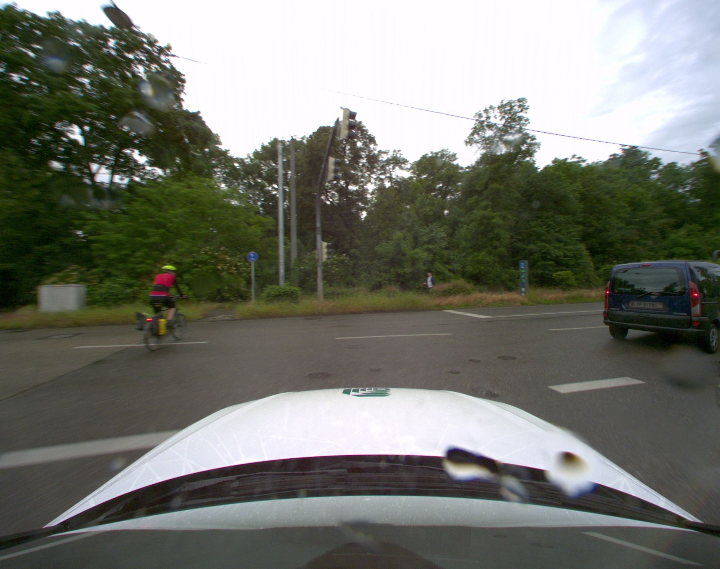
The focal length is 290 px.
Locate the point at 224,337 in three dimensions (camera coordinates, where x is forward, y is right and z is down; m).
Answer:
(7.63, -3.51, 1.36)

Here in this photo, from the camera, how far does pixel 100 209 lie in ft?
53.5

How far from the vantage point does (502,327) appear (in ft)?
27.5

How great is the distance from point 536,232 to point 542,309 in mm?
13323

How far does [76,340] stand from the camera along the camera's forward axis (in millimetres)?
7911

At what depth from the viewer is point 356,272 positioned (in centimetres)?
2264

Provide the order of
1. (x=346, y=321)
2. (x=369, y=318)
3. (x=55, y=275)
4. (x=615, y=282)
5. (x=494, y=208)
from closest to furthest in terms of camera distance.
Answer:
(x=615, y=282)
(x=346, y=321)
(x=369, y=318)
(x=55, y=275)
(x=494, y=208)

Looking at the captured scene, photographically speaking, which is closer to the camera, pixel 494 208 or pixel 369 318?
pixel 369 318

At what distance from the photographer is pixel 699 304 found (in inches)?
216

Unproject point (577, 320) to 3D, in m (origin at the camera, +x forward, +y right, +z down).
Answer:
(9.37, 7.01, 1.13)

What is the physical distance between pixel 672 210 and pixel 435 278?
41.0 m

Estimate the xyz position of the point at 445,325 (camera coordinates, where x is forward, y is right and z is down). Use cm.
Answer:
(880, 259, 122)

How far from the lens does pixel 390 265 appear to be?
2096 centimetres

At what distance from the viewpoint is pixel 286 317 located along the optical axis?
39.5 ft

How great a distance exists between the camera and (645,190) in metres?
29.5

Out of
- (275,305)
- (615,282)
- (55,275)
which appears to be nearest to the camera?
(615,282)

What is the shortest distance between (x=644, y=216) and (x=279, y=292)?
32445 millimetres

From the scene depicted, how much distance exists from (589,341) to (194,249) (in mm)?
19164

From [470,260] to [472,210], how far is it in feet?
12.7

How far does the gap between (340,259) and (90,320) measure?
13949mm

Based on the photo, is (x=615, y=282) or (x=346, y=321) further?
(x=346, y=321)

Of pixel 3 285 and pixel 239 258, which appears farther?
pixel 3 285

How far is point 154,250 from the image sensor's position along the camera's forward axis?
16.8m
